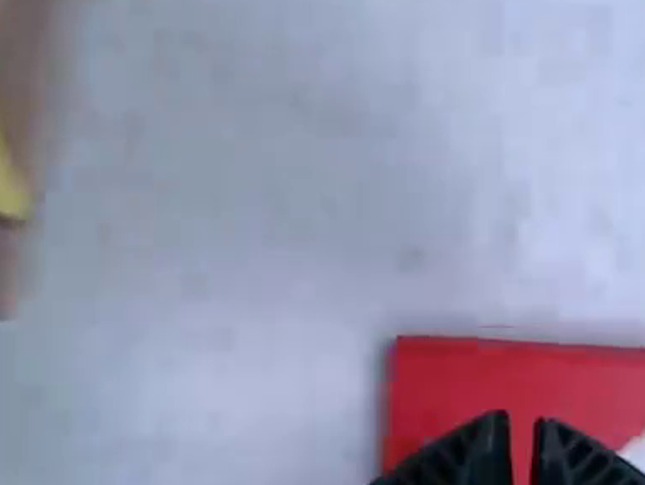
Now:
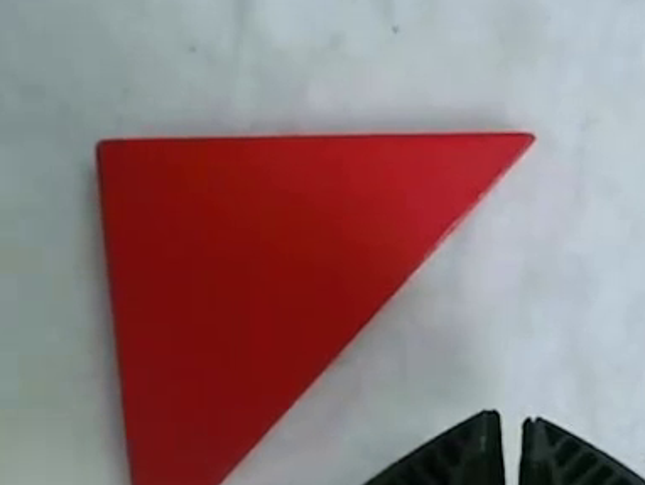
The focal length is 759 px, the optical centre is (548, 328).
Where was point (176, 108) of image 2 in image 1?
[448, 304]
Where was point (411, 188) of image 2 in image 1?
[624, 389]
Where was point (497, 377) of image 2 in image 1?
out of view
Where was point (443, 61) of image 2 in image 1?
out of view
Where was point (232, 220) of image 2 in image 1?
[484, 401]
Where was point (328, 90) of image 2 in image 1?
[566, 297]
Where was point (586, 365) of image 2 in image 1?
out of view
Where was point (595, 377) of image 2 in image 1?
out of view
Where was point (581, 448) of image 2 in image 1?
on the gripper
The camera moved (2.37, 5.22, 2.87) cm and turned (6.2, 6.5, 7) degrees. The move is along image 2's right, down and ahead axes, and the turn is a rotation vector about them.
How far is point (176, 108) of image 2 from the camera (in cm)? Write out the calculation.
Match in image 1: (448, 304)
Lens distortion: small
Without the rotation = (448, 304) rotated by (-6.2, -6.5, -7) degrees = (361, 405)
Shift in y = 405 − 108 = 297 px
Pixels from centre = 405 − 328 = 77 px
Depth = (focal length × move down − pixels from centre × move ahead) ÷ shift = (759 × 5.22 − 77 × 2.87) ÷ 297 = (3961.98 − 220.99) ÷ 297 = 3740.99 ÷ 297 = 12.6 cm
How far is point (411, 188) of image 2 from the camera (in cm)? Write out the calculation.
Match in image 1: (624, 389)
Lens distortion: small
Without the rotation = (624, 389) rotated by (-6.2, -6.5, -7) degrees = (550, 467)
Shift in y = 467 − 188 = 279 px
Pixels from centre = 467 − 328 = 139 px
Depth = (focal length × move down − pixels from centre × move ahead) ÷ shift = (759 × 5.22 − 139 × 2.87) ÷ 279 = (3961.98 − 398.93) ÷ 279 = 3563.05 ÷ 279 = 12.8 cm
